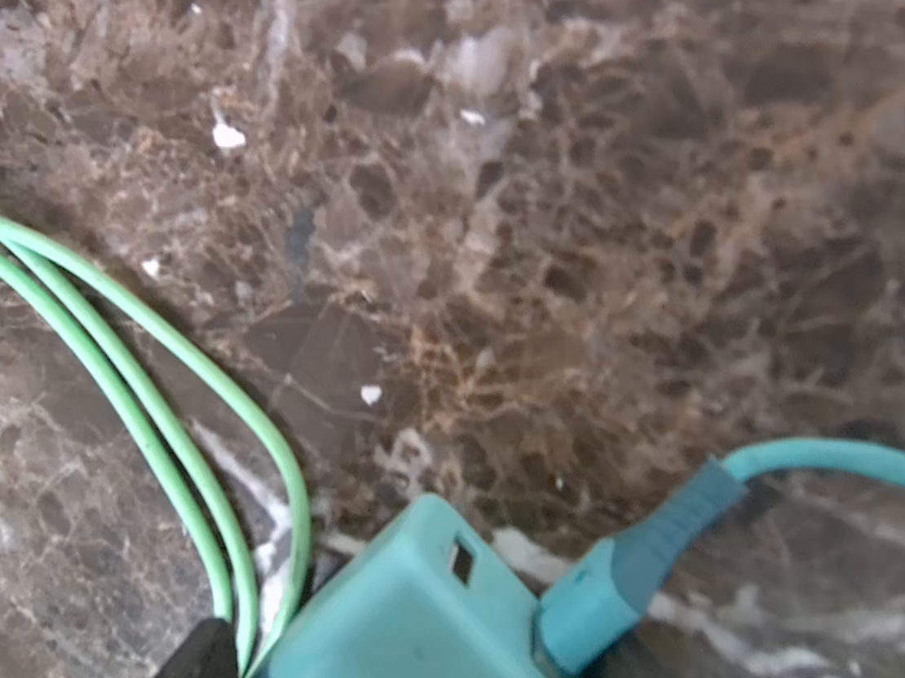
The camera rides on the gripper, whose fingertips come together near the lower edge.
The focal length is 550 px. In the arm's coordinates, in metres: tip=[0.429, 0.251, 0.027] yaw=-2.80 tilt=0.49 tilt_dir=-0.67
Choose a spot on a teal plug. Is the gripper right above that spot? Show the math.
Teal plug: at (417, 658)
Spot straight below the gripper: (411, 644)
Error right in the picture ~ 0.006 m
Error up in the picture ~ 0.010 m (measured parallel to the ground, though from here the point appears below the landing spot)
Picture right, in the arm's axes = (cos(yaw), sin(yaw)) = (cos(-2.80), sin(-2.80)) = (-0.942, -0.335)
Picture up, in the arm's axes = (-sin(yaw), cos(yaw)) = (0.335, -0.942)
Move = error right * picture right + error up * picture up = 0.006 * (-0.942, -0.335) + 0.010 * (0.335, -0.942) = (-0.002, -0.011) m
New position = tip + move = (0.429, 0.251) + (-0.002, -0.011) = (0.427, 0.240) m
Length of the move = sqrt((-0.002)**2 + (-0.011)**2) = 0.011 m
Lined up (within 0.02 m)? 0.011 < 0.02, so yes
